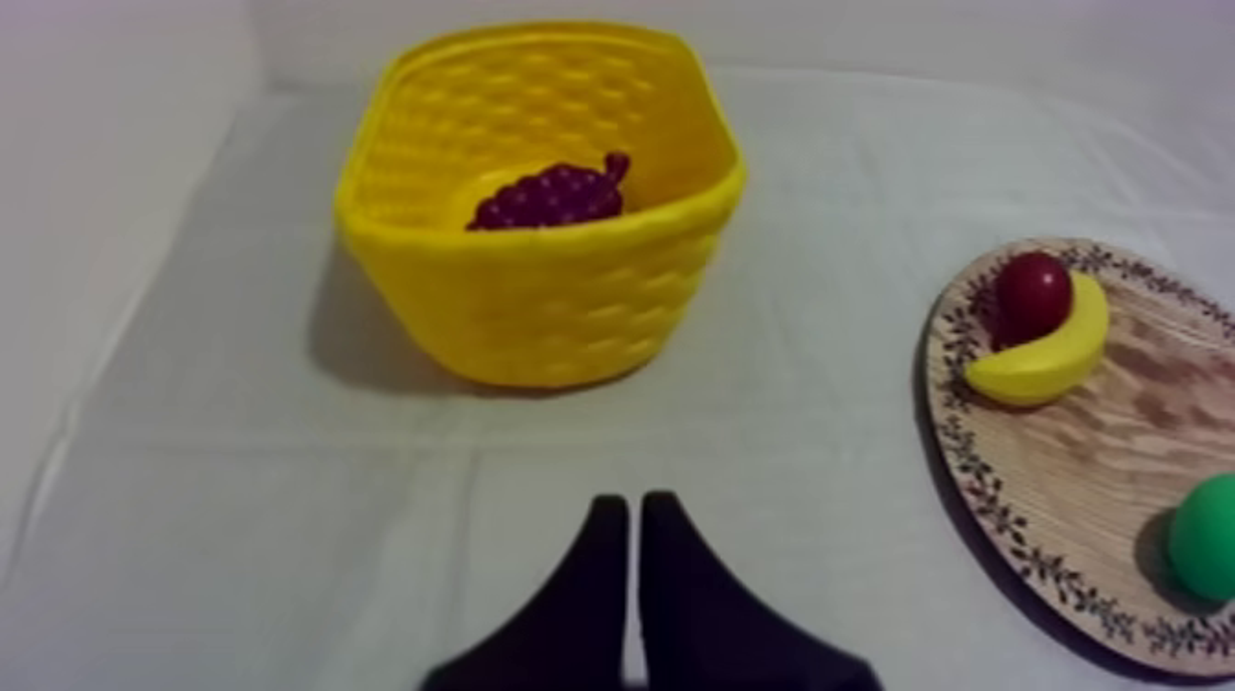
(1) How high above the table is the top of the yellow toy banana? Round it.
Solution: roughly 4 cm
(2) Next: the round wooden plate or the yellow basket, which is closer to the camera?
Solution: the round wooden plate
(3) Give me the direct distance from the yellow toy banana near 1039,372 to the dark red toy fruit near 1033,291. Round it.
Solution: roughly 5 cm
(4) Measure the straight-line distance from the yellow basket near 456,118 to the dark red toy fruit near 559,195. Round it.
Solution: roughly 12 cm
